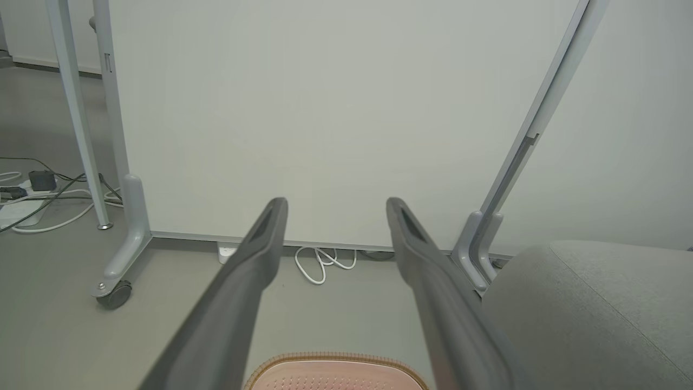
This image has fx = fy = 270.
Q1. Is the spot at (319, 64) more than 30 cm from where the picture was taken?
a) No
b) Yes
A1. b

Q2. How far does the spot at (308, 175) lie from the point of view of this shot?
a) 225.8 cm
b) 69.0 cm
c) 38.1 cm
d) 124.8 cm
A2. b

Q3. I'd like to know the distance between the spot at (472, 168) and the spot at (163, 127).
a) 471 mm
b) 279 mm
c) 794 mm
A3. c

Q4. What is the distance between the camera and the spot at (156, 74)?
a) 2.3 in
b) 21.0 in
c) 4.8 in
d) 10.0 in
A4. b

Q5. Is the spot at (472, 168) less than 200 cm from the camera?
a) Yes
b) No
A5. a

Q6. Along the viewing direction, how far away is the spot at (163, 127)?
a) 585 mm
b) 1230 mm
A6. a

